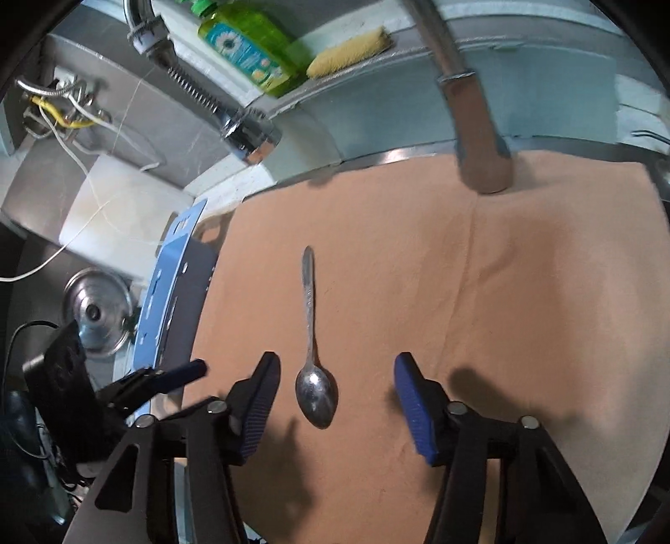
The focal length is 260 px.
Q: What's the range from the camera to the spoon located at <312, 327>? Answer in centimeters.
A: Around 21 centimeters.
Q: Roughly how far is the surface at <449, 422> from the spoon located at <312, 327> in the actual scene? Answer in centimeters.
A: Around 15 centimeters.
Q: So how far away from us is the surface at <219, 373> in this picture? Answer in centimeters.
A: The depth is 28 centimeters.
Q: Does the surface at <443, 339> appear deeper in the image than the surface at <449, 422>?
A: Yes.
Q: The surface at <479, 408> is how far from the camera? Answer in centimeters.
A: Roughly 12 centimeters.
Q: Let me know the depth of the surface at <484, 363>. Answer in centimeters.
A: That's 13 centimeters.
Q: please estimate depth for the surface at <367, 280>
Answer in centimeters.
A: Its depth is about 20 centimeters.
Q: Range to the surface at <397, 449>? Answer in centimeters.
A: Roughly 14 centimeters from the viewpoint.
